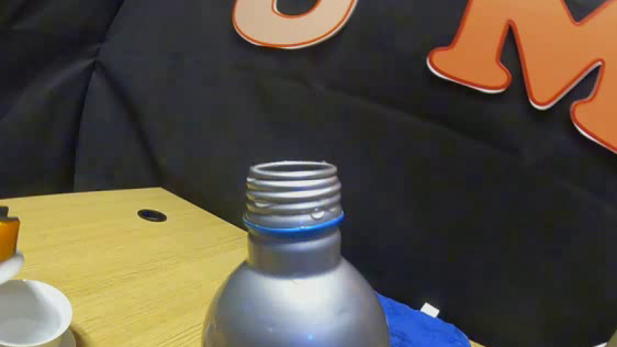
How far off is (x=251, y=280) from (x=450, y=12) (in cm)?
41.7

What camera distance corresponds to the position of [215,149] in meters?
0.581

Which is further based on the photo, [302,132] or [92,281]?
[302,132]

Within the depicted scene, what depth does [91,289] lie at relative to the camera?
0.961 feet

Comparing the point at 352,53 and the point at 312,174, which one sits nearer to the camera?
the point at 312,174

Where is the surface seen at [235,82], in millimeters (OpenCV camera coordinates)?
(-113, -168, 542)

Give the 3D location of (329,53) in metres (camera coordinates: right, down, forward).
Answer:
(0.029, -0.183, 0.443)

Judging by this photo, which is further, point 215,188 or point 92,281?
point 215,188

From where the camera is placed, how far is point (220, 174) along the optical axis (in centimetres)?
58.1

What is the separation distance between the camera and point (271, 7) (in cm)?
49.2

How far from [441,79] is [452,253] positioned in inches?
8.99

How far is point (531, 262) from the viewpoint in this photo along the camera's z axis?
32.8 centimetres

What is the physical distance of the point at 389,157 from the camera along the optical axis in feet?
1.371

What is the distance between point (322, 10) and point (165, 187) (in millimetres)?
474

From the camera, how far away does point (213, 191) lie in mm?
593

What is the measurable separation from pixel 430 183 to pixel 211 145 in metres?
0.366

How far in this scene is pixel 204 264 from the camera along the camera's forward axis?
0.422 meters

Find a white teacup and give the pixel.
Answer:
(22, 318)
